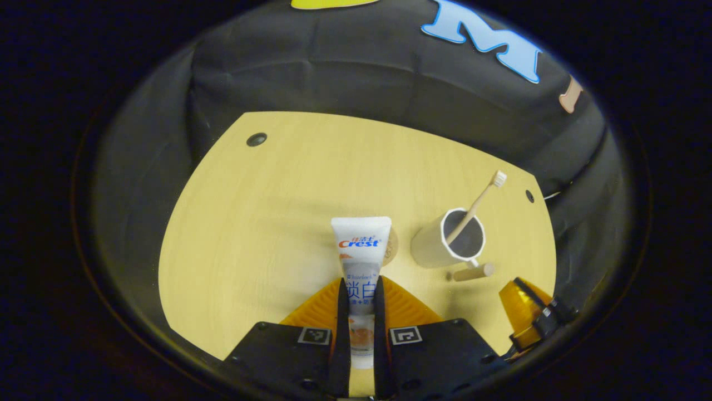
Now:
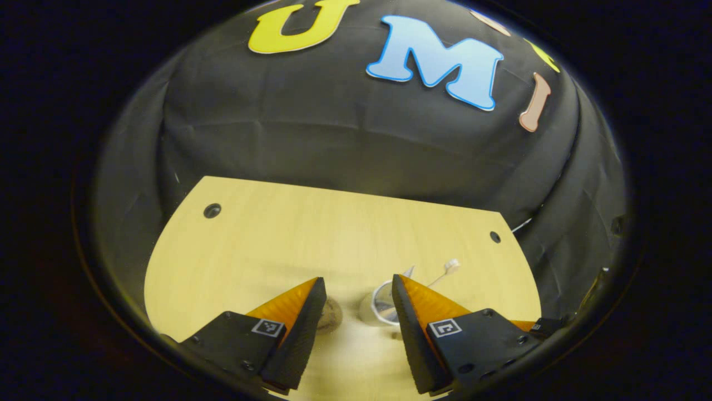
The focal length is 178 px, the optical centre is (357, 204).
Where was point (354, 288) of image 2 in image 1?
[407, 222]
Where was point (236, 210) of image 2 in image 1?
[281, 139]
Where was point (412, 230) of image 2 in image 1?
[460, 172]
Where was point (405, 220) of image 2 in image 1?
[454, 162]
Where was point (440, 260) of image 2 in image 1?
[485, 204]
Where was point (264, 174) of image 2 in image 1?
[311, 108]
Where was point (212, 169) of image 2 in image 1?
[254, 107]
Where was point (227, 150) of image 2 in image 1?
[271, 87]
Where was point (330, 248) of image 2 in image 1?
[386, 176]
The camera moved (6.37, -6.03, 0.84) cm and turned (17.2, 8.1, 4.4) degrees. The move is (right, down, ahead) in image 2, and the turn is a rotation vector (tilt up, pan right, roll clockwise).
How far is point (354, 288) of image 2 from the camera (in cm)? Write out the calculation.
Match in image 1: (407, 222)
Lens distortion: too large to triangulate
Depth: about 30.2 cm
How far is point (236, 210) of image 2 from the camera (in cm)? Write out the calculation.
Match in image 1: (281, 139)
Lens distortion: too large to triangulate
Depth: about 37.0 cm
